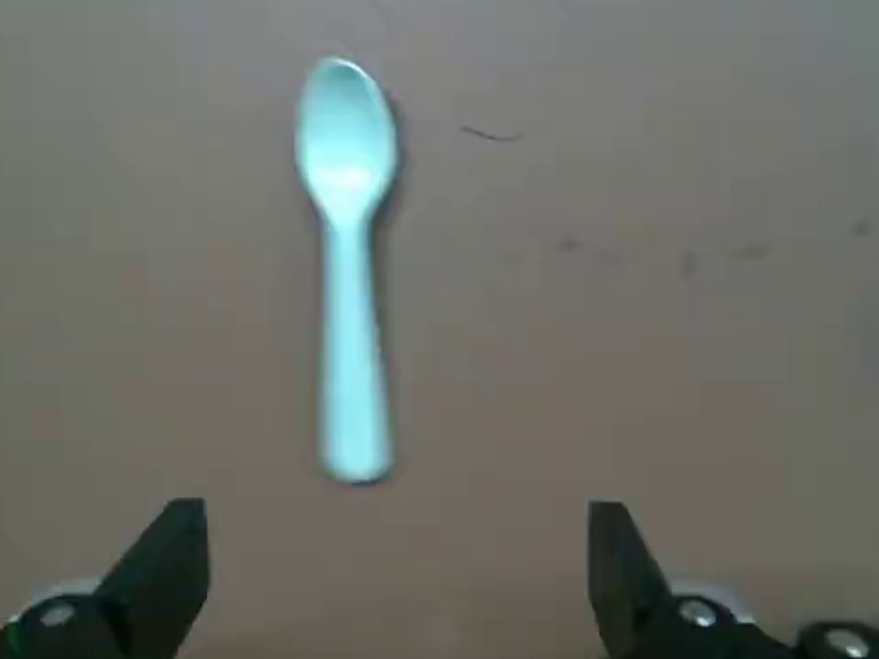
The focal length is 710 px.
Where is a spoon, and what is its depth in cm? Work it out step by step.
Location: (349, 157)
Edges: (346, 60), (346, 480)
Size in pixels = 480 − 60 = 420 px
Actual size ≈ 15.8 cm
Depth = focal length × actual size ÷ size in pixels = 710 × 15.8 ÷ 420 = 26.7 cm
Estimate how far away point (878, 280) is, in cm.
23.2
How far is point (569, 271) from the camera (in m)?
0.25
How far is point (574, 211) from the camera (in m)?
0.25
